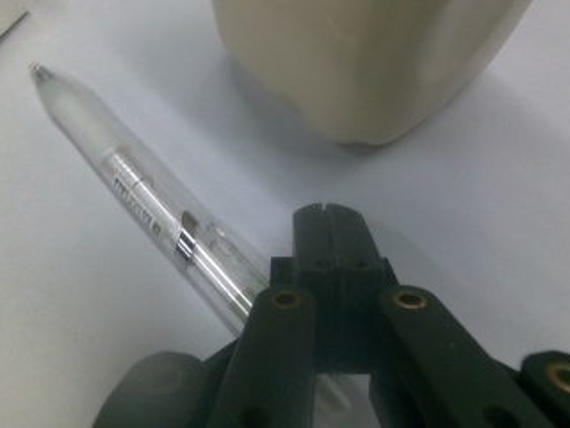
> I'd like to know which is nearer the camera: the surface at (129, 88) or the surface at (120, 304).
surface at (120, 304)
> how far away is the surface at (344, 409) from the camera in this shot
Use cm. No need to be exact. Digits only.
8
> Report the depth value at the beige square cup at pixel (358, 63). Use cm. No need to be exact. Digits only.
9
